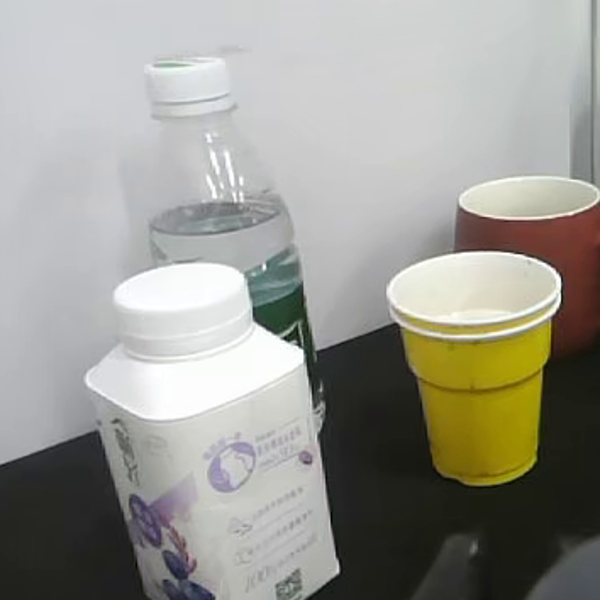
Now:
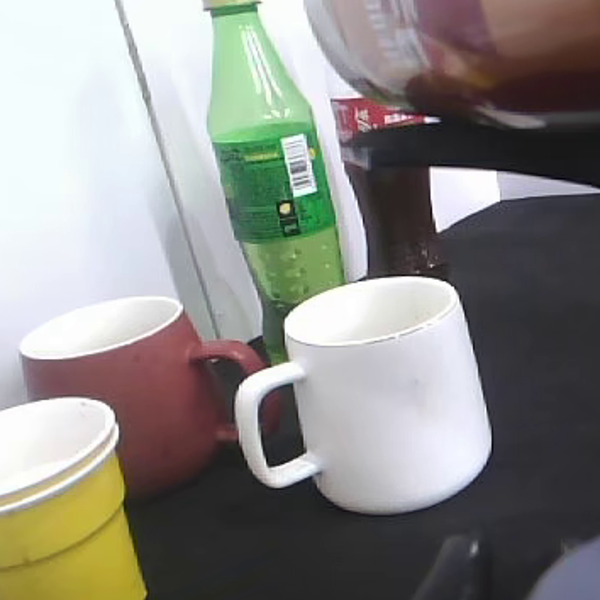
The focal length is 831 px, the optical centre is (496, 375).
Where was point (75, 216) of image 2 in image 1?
[511, 91]
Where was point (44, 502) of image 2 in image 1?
[499, 341]
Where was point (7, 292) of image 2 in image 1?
[445, 151]
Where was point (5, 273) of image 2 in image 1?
[448, 134]
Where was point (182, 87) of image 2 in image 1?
out of view
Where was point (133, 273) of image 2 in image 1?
[541, 155]
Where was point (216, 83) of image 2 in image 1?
out of view
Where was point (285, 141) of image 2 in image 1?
out of view
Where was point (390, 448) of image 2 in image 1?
out of view
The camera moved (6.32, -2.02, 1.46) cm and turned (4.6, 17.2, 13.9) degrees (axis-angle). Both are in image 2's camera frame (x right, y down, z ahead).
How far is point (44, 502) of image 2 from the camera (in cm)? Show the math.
In image 1: (499, 341)
Lens distortion: small
Without the rotation = (499, 341) rotated by (-4.6, -17.2, -13.9) degrees = (244, 439)
Parallax in x = 244 − 44 = 200 px
Pixels from centre = 244 − 496 = -252 px
Depth = (focal length × move right − pixels from centre × move ahead) ÷ parallax = (831 × 6.32 − (-252) × 1.46) ÷ 200 = (5251.92 − (-367.92)) ÷ 200 = 5619.84 ÷ 200 = 28.1 cm
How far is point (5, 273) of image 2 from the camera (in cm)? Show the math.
In image 1: (448, 134)
Lens distortion: too large to triangulate
Depth ≈ 45.7 cm
